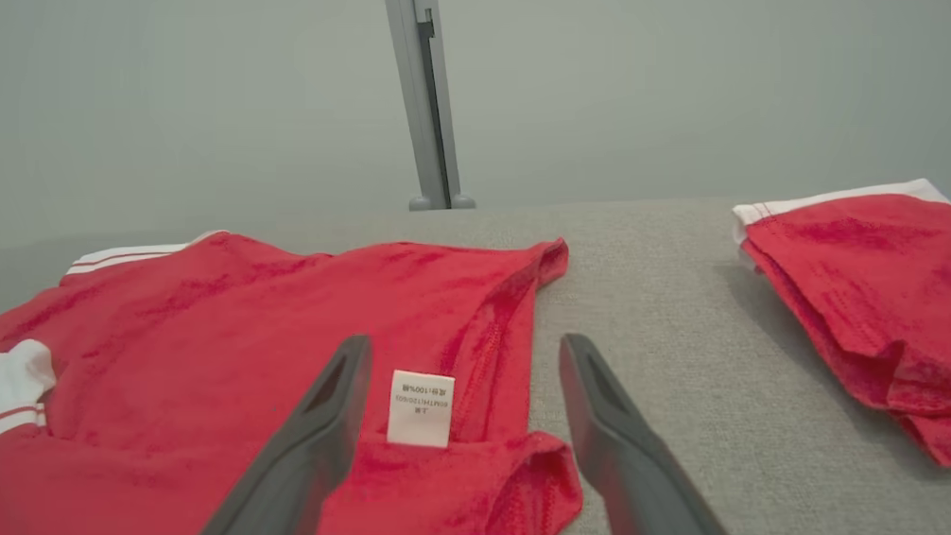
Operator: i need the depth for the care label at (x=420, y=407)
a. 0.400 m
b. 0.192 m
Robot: b
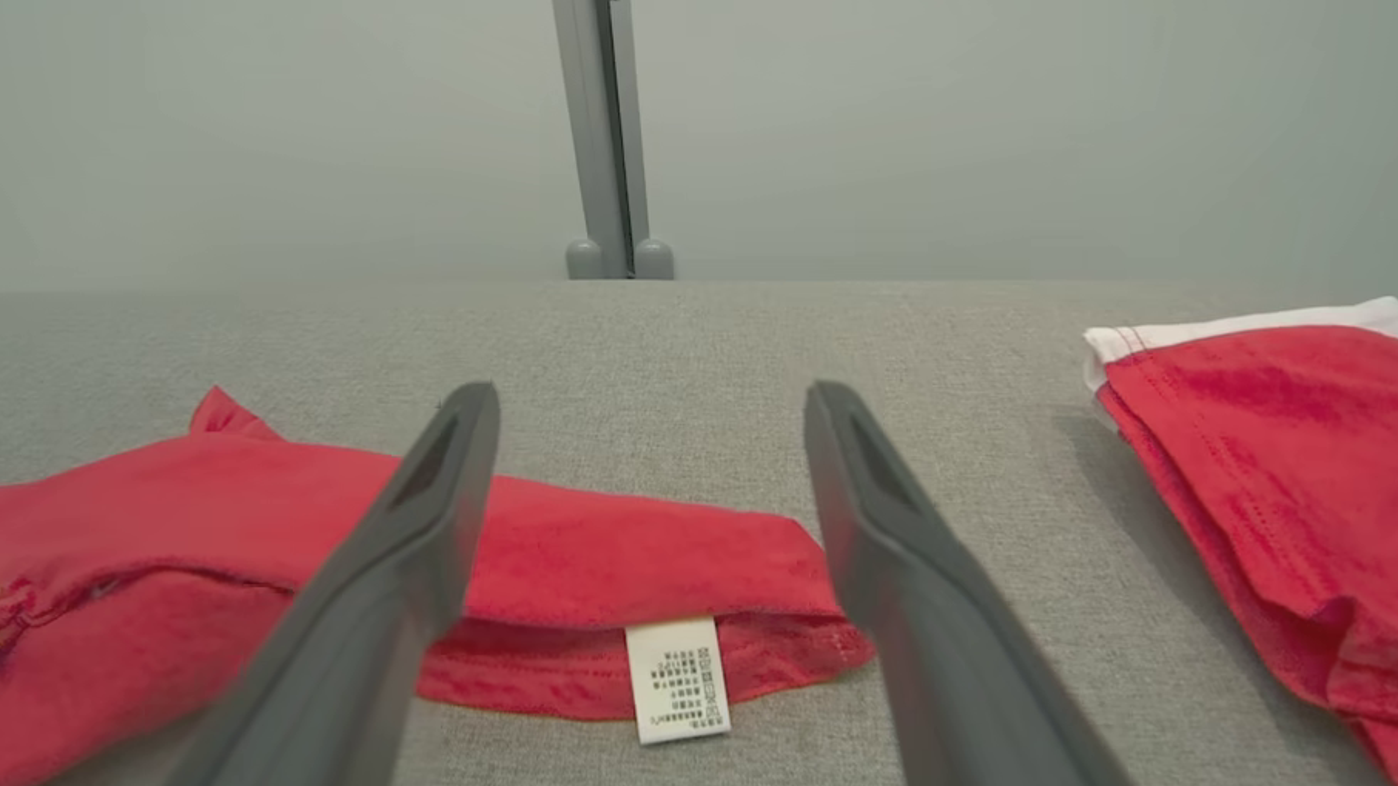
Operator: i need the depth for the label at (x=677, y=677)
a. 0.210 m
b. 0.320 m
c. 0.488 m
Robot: a
